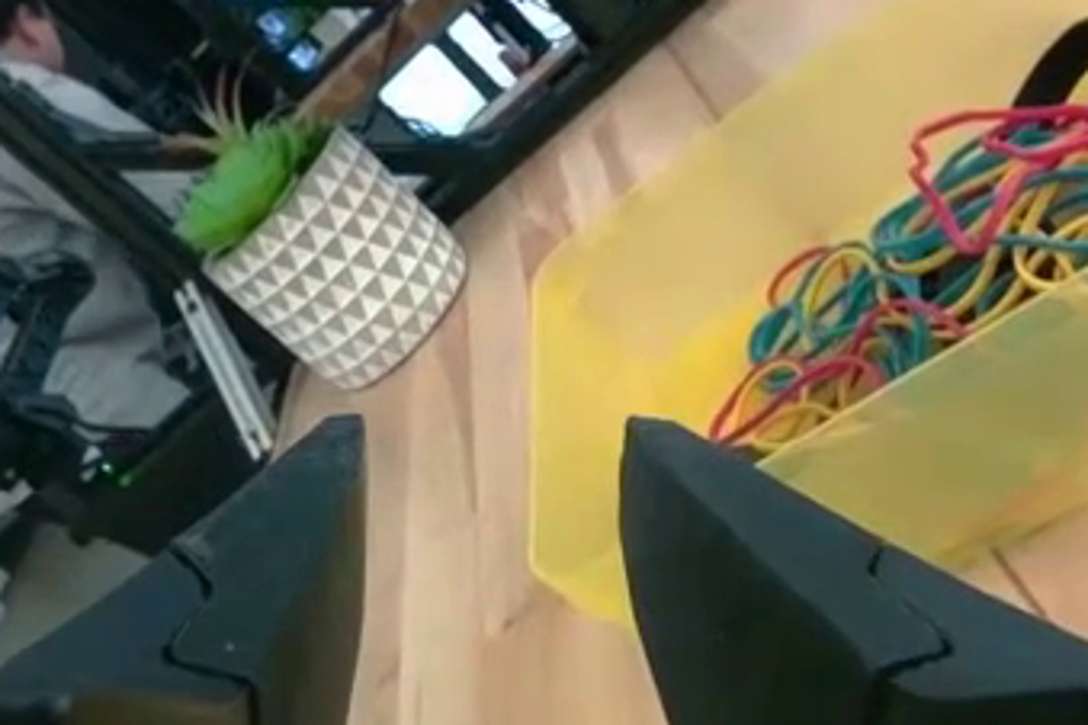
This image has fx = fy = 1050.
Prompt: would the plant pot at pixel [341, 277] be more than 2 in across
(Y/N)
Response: Y

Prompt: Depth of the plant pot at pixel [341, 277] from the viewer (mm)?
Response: approximately 638 mm

